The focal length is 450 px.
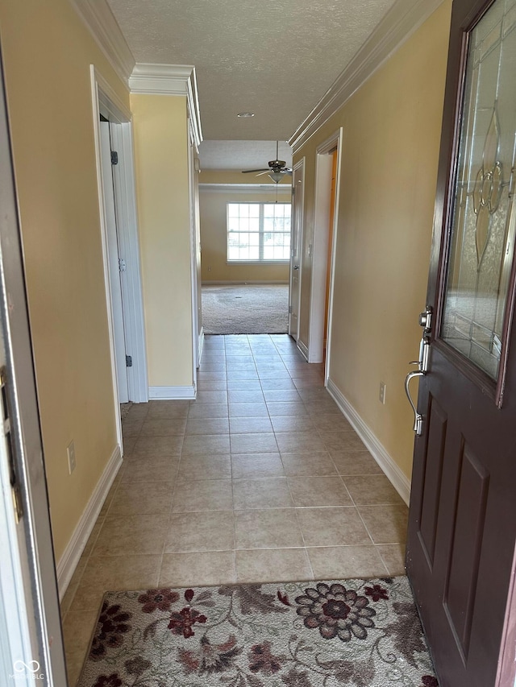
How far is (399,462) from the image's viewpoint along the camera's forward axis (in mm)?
2428

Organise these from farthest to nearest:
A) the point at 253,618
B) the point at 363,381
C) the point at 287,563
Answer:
1. the point at 363,381
2. the point at 287,563
3. the point at 253,618

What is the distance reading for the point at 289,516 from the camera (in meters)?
2.21

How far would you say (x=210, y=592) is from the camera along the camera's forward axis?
67.7 inches

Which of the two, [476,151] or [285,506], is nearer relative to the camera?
[476,151]

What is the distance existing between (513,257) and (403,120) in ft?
5.68

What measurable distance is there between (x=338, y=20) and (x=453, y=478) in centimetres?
232

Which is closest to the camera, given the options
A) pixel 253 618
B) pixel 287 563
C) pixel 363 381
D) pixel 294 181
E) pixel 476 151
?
pixel 476 151

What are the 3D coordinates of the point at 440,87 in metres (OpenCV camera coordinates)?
(0.79, -1.11, 1.95)

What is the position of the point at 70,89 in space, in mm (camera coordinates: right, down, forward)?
(-785, -1064, 1892)

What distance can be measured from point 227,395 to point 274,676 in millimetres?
2521

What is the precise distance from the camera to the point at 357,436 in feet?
10.1

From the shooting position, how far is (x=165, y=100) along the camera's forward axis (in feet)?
10.7

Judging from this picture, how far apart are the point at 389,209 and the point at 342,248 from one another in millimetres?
1007

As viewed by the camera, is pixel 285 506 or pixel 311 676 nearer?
pixel 311 676

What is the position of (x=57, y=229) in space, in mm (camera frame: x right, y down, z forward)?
(-767, -435, 1728)

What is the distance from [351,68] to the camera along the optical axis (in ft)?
9.68

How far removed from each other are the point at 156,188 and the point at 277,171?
3973mm

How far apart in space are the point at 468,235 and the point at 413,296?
0.88 metres

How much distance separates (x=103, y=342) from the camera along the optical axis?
242 cm

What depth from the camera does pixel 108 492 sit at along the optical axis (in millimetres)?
2398

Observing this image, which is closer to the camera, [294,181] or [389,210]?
[389,210]

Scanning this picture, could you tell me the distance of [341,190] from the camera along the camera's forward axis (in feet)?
11.7
